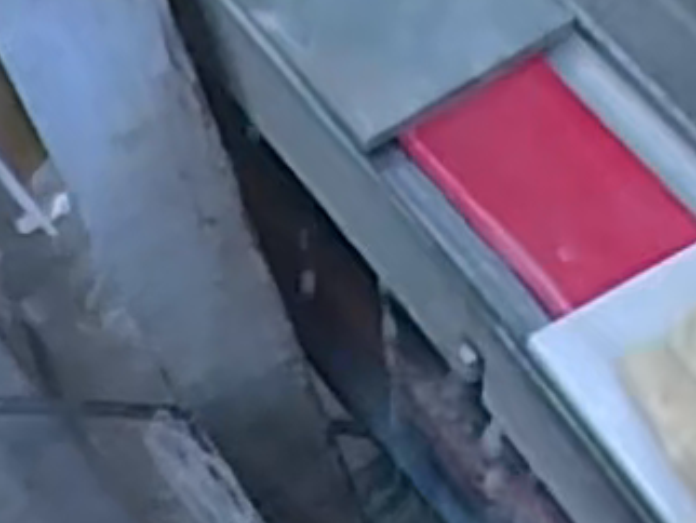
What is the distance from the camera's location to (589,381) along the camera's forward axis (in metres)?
0.532

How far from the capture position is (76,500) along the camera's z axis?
114.4 cm

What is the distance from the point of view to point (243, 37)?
61.5cm

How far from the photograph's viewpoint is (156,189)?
655 mm

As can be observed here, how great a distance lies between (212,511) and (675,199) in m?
0.251

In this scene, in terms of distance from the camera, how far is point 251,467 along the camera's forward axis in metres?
0.838

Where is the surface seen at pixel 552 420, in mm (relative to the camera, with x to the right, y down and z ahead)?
(71, 56, 547)

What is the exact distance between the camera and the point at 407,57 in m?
0.599

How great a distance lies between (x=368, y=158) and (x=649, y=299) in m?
0.116

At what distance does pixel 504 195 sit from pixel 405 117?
1.85 inches

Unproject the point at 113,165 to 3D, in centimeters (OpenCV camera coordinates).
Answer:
(-9.6, -3.9, 63.9)

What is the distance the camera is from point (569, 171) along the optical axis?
1.934 feet

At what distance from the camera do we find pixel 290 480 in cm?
83.8

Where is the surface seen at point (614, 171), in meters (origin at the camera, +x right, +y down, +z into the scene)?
(0.099, -0.033, 0.590)

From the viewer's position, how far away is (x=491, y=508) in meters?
0.807

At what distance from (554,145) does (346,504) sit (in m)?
0.322
